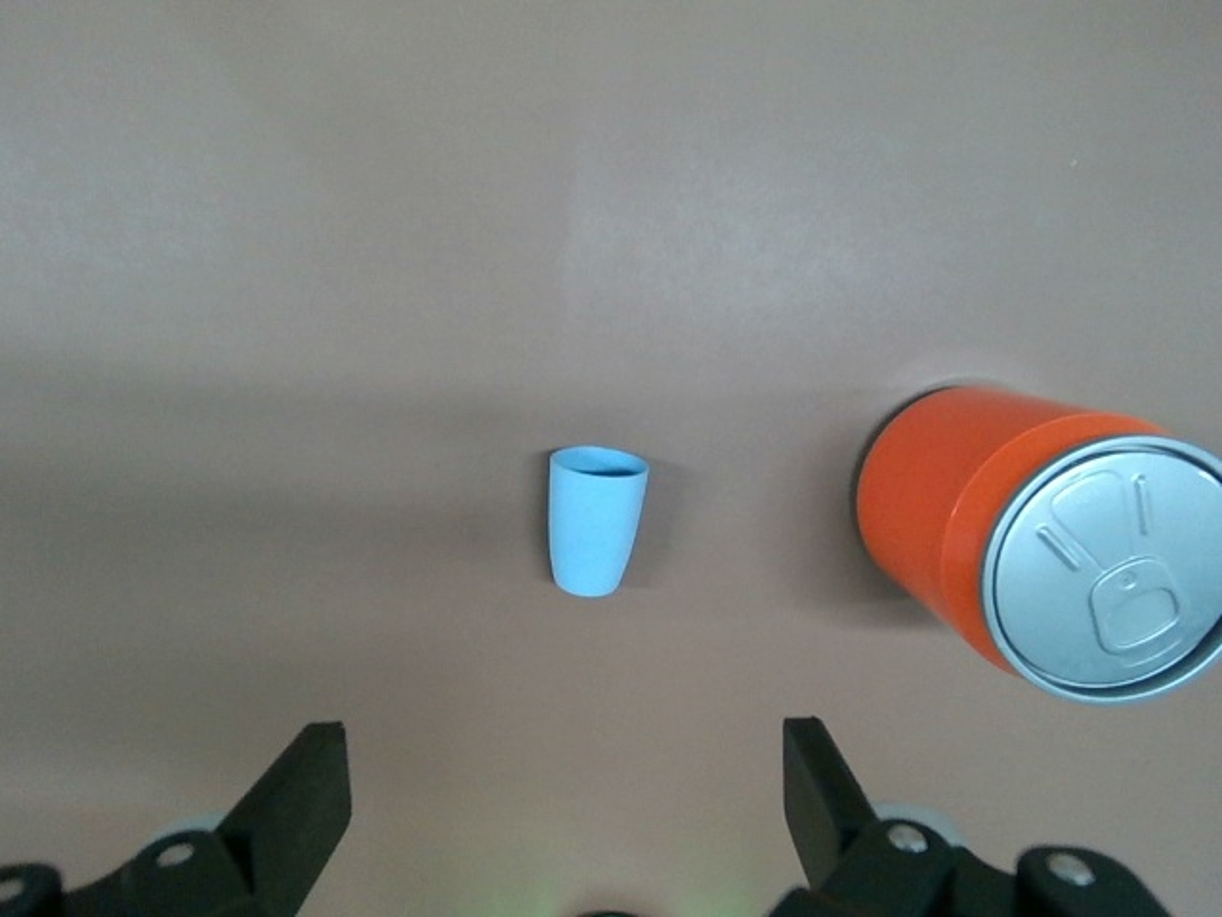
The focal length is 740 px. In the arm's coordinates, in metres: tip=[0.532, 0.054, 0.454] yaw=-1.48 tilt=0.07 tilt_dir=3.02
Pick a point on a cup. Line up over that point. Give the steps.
Cup: pixel (596, 495)
Where the gripper would land: (604, 433)
Gap right in the image ≈ -0.006 m
Gap up in the image ≈ -0.039 m
Image right, in the arm's axes = (cos(yaw), sin(yaw)) = (cos(-1.48), sin(-1.48)) = (0.091, -0.996)
Image up, in the arm's axes = (-sin(yaw), cos(yaw)) = (0.996, 0.091)
Move = gap right × image right + gap up × image up = -0.006 × (0.091, -0.996) + (-0.039) × (0.996, 0.091) = (-0.039, 0.002) m
New position = tip + move = (0.532, 0.054) + (-0.039, 0.002) = (0.493, 0.056) m
Length of the move = √((-0.039)² + 0.002²) = 0.039 m
Lined up before moving (within 0.02 m)? 0.039 ≥ 0.02, so no
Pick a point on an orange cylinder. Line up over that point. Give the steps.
Orange cylinder: pixel (944, 469)
Where the gripper would land: (604, 433)
Gap right in the image ≈ 0.227 m
Gap up in the image ≈ -0.009 m
Image right, in the arm's axes = (cos(yaw), sin(yaw)) = (cos(-1.48), sin(-1.48)) = (0.091, -0.996)
Image up, in the arm's axes = (-sin(yaw), cos(yaw)) = (0.996, 0.091)
Move = gap right × image right + gap up × image up = 0.227 × (0.091, -0.996) + (-0.009) × (0.996, 0.091) = (0.012, -0.227) m
New position = tip + move = (0.532, 0.054) + (0.012, -0.227) = (0.544, -0.173) m
Length of the move = √(0.012² + (-0.227)²) = 0.227 m
Lined up before moving (within 0.02 m)? 0.227 ≥ 0.02, so no
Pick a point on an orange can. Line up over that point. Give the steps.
Orange can: pixel (1054, 526)
Where the gripper would land: (604, 433)
Gap right in the image ≈ 0.260 m
Gap up in the image ≈ -0.028 m
Image right, in the arm's axes = (cos(yaw), sin(yaw)) = (cos(-1.48), sin(-1.48)) = (0.091, -0.996)
Image up, in the arm's axes = (-sin(yaw), cos(yaw)) = (0.996, 0.091)
Move = gap right × image right + gap up × image up = 0.260 × (0.091, -0.996) + (-0.028) × (0.996, 0.091) = (-0.004, -0.262) m
New position = tip + move = (0.532, 0.054) + (-0.004, -0.262) = (0.528, -0.208) m
Length of the move = √((-0.004)² + (-0.262)²) = 0.262 m
Lined up before moving (within 0.02 m)? 0.262 ≥ 0.02, so no
